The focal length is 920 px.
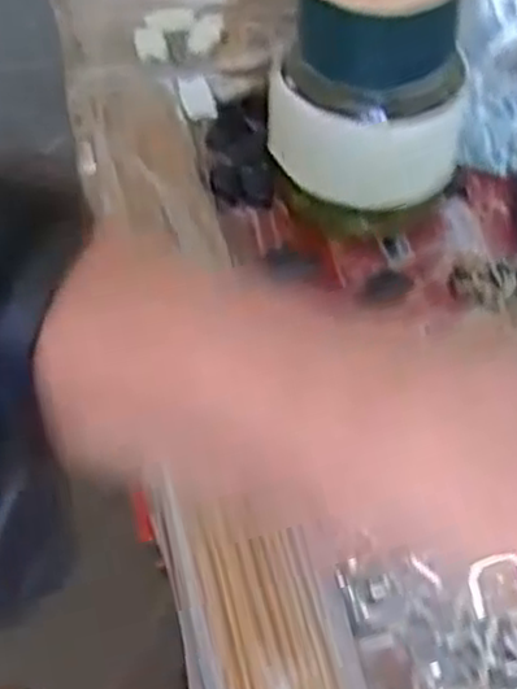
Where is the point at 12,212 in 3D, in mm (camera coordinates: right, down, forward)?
(-48, -26, 192)

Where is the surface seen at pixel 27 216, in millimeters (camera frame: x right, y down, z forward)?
(-45, -26, 192)

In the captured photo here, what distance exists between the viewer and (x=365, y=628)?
28.2 centimetres

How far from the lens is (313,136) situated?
0.368 m

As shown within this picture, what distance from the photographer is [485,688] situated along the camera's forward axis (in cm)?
27.3

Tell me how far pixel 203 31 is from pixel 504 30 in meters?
0.145

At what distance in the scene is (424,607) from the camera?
28.6 cm

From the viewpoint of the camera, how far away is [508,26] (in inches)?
15.96

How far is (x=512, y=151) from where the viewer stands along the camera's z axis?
1.375 feet

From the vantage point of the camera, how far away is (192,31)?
45.5 cm

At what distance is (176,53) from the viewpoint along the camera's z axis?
1.480ft

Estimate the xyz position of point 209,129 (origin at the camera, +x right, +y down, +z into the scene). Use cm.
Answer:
(-2.1, -9.8, 42.9)

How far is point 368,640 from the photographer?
280mm
